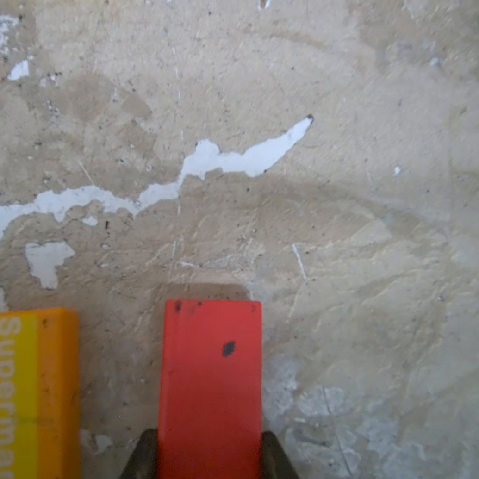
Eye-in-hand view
1. If I drag the red brick at pixel 209,384 straight toward the orange block at pixel 20,428, which way does it move in the image, left or right?
Left
2. Which way in the image would the orange block at pixel 20,428 need to slide to cover the red brick at pixel 209,384, right or left?
Right
